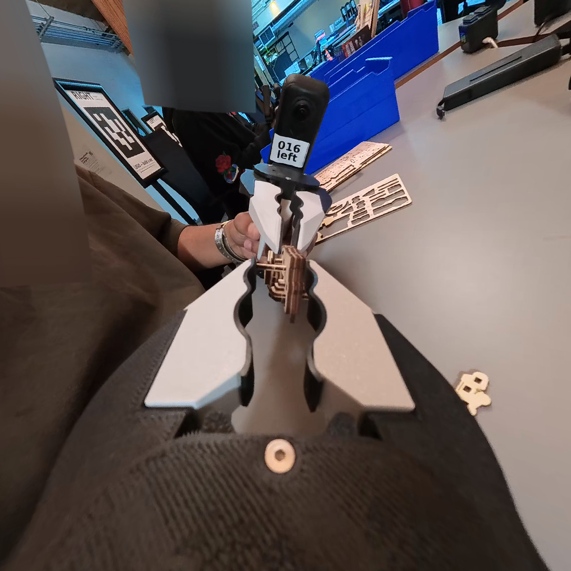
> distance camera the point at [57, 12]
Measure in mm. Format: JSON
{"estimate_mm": 3265}
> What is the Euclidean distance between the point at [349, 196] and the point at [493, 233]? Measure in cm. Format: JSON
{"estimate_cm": 21.8}
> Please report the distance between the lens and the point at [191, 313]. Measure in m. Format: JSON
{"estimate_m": 0.092}
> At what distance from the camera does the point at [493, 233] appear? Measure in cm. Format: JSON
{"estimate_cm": 21.3}
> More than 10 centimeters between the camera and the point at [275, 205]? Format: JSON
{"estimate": true}
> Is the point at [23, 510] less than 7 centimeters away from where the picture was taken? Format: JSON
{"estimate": false}
